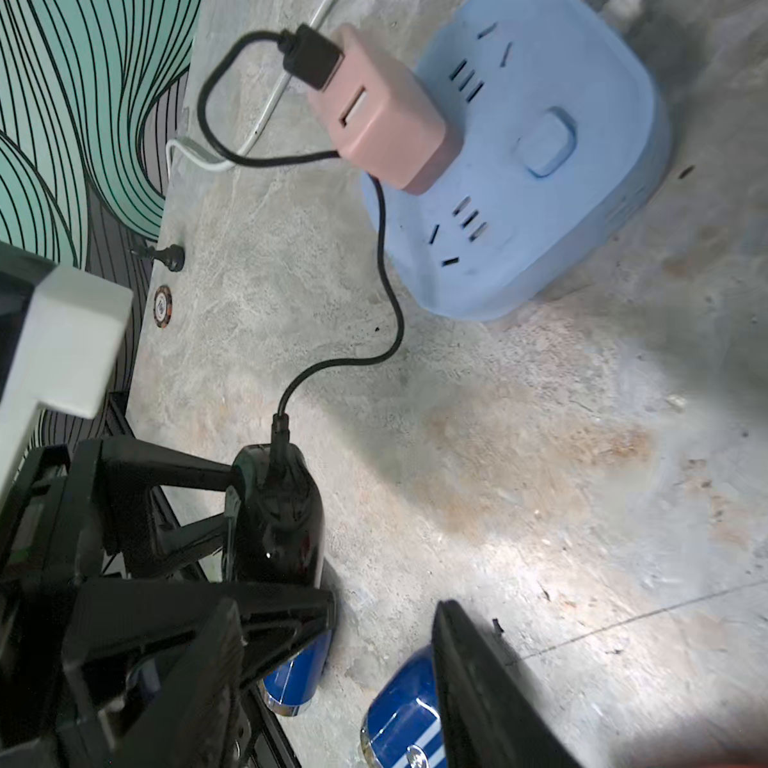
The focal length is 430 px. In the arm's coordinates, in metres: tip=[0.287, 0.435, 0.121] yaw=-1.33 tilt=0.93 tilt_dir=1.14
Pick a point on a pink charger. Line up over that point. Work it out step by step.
Pink charger: pixel (392, 134)
Where the gripper would land: (533, 530)
Offset right in the image ≈ -0.016 m
Offset up in the image ≈ 0.128 m
Image right, in the arm's axes = (cos(yaw), sin(yaw)) = (cos(-1.33), sin(-1.33)) = (0.238, -0.971)
Image up, in the arm's axes = (-sin(yaw), cos(yaw)) = (0.971, 0.238)
Move = offset right * image right + offset up * image up = -0.016 * (0.238, -0.971) + 0.128 * (0.971, 0.238) = (0.120, 0.046) m
New position = tip + move = (0.287, 0.435) + (0.120, 0.046) = (0.407, 0.481) m
Length of the move = sqrt(0.120^2 + 0.046^2) = 0.129 m
Already lined up (within 0.02 m)? 0.129 >= 0.02, so no
